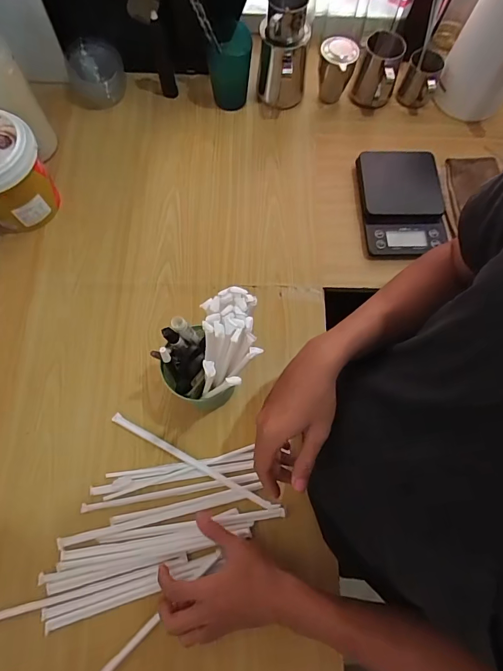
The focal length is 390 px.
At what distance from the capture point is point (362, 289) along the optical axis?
598 millimetres

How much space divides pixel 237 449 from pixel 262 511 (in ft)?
0.272

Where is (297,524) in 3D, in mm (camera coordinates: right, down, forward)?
(58, 239, 491)

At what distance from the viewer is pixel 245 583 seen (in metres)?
0.407

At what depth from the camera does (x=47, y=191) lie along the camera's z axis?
59.4 centimetres

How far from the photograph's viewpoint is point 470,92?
66.0 centimetres

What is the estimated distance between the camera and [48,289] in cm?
58.1

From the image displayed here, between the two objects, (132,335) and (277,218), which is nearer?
(132,335)

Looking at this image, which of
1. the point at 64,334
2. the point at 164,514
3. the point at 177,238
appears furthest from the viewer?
the point at 177,238

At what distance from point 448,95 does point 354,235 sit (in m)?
0.314

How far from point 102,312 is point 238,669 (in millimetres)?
498

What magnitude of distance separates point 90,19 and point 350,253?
1.903 ft

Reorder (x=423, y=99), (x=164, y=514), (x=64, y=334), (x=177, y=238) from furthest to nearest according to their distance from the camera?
1. (x=423, y=99)
2. (x=177, y=238)
3. (x=64, y=334)
4. (x=164, y=514)

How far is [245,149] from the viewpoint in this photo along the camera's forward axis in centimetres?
68.0

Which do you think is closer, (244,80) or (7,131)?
(7,131)

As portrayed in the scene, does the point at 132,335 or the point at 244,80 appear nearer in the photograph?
the point at 132,335

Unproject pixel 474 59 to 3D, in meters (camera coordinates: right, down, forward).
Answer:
(0.363, -0.448, 0.630)

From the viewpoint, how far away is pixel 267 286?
0.599 metres

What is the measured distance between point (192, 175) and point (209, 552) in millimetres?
580

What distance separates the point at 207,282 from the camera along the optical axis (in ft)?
1.962

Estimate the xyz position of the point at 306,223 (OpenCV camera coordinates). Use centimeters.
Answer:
(9.0, -18.5, 63.8)

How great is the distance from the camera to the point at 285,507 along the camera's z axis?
0.499 metres

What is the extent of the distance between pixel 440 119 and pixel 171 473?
0.757 m
